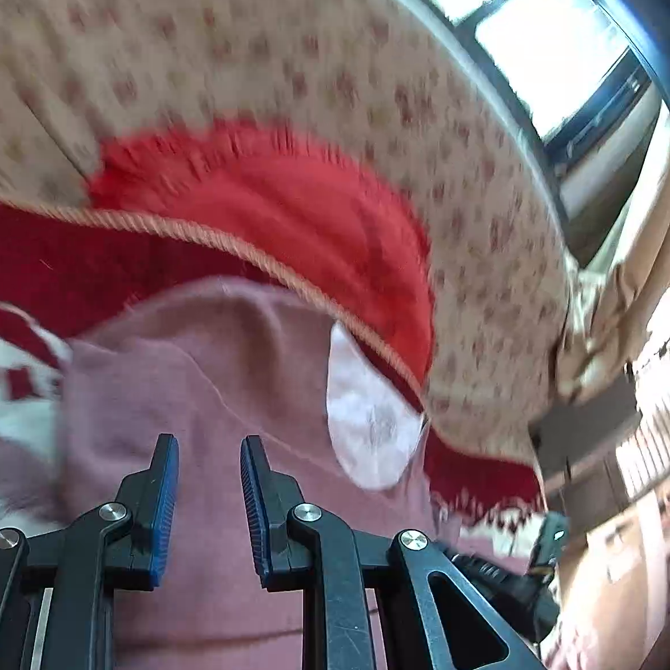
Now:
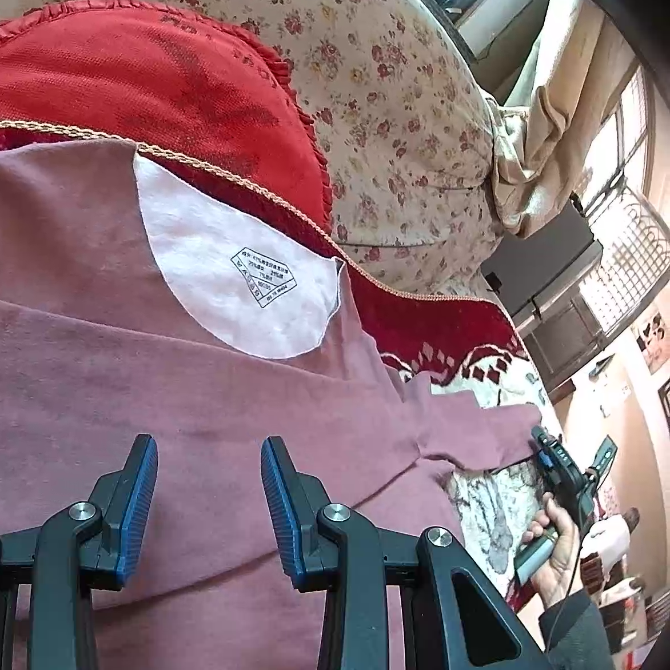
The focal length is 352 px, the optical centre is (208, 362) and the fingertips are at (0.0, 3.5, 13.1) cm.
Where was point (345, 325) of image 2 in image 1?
[414, 467]
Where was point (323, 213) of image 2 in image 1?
[422, 376]
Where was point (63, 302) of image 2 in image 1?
[262, 419]
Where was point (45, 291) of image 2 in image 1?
[252, 408]
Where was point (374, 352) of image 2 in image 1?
[426, 490]
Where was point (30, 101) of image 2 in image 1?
[259, 235]
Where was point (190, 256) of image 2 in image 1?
[345, 407]
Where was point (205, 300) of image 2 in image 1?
[344, 440]
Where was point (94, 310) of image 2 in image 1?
[280, 431]
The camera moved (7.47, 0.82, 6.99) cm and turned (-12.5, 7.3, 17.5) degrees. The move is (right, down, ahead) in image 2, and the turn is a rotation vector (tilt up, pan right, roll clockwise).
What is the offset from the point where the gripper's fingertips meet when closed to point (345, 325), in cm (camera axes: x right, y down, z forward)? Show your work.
In image 1: (414, 467)
Lens distortion: too large to triangulate
Depth ≈ 29.3 cm
Right of the camera ≈ 12.1 cm
Down from the camera ≈ -3.2 cm
Offset = (right, down, depth) - fingertips = (12.1, -3.2, 29.3) - (0.0, 3.5, 13.1) = (12.1, -6.7, 16.2) cm
Is that point where the fingertips would close? no
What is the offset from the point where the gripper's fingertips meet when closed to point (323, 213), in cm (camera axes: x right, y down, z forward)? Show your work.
In image 1: (422, 376)
Lens distortion: too large to triangulate
Depth ≈ 29.7 cm
Right of the camera ≈ 10.8 cm
Down from the camera ≈ -13.9 cm
Offset = (right, down, depth) - fingertips = (10.8, -13.9, 29.7) - (0.0, 3.5, 13.1) = (10.8, -17.4, 16.6) cm
Is that point where the fingertips would close? no
